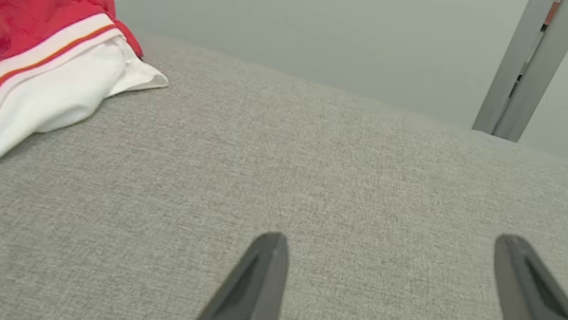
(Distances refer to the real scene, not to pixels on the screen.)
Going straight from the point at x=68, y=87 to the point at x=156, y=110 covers 4.8 cm.
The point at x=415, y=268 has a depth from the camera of 24.7 cm.
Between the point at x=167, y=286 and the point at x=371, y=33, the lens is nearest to the point at x=167, y=286.
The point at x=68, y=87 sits 30.7 cm from the camera.
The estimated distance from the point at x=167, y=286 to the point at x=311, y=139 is 15.1 cm.
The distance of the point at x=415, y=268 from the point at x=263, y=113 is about 15.7 cm.
